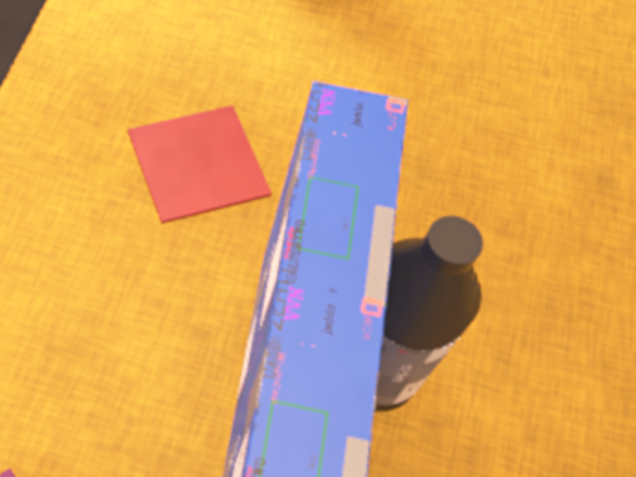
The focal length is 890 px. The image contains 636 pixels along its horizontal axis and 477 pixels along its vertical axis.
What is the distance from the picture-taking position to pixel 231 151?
71.9cm

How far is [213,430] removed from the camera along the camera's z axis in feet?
1.976

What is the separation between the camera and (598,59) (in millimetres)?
847

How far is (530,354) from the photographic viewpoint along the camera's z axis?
26.78 inches

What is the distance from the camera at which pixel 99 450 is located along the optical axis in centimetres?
57.9

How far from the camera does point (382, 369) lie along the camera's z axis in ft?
1.882

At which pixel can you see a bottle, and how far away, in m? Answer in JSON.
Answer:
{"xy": [426, 305], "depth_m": 0.517}

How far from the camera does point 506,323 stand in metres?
0.690

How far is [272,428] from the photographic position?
40.1 centimetres

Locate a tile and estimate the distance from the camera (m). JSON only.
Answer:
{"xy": [198, 164], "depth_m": 0.707}
